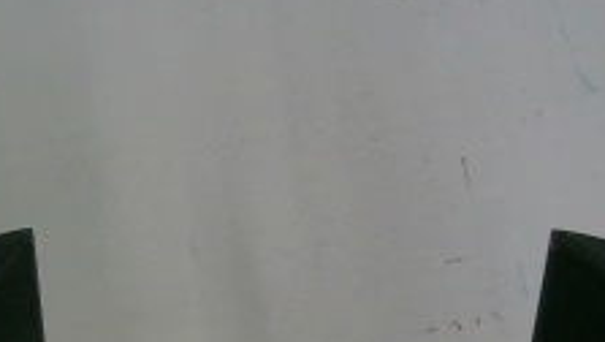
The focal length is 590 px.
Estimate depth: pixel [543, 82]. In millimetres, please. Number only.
288
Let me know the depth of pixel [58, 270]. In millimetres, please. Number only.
234
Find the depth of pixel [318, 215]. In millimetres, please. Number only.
256
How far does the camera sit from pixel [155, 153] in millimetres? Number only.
253
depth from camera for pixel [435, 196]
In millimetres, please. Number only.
266
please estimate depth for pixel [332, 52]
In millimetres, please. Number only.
277
